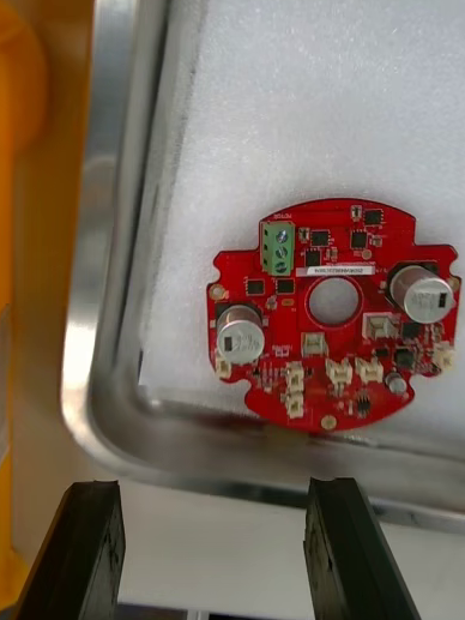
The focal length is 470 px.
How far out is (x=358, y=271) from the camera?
6.60 inches

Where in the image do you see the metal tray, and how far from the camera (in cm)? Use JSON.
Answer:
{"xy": [97, 260], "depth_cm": 14.4}

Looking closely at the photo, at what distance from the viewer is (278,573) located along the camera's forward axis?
10.36 inches

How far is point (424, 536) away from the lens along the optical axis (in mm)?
253

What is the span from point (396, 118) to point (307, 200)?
0.125ft

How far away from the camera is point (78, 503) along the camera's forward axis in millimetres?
99

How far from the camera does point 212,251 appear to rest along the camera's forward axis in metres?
0.17

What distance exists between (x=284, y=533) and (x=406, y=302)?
0.15 m

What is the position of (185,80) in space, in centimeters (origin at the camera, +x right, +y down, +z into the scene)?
(-1.5, -7.2, 14.1)

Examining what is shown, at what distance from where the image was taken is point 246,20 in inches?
5.26

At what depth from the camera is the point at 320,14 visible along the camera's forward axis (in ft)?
0.44

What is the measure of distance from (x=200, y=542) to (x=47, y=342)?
5.32 inches

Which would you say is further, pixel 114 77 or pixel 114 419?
pixel 114 419

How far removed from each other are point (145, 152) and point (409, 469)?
0.17 meters

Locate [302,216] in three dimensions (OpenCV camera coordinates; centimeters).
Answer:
(2.4, -3.2, 16.0)

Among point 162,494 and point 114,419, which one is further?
point 162,494

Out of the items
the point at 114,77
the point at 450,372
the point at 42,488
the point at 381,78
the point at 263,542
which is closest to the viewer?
the point at 114,77

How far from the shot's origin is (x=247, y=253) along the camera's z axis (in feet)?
0.54
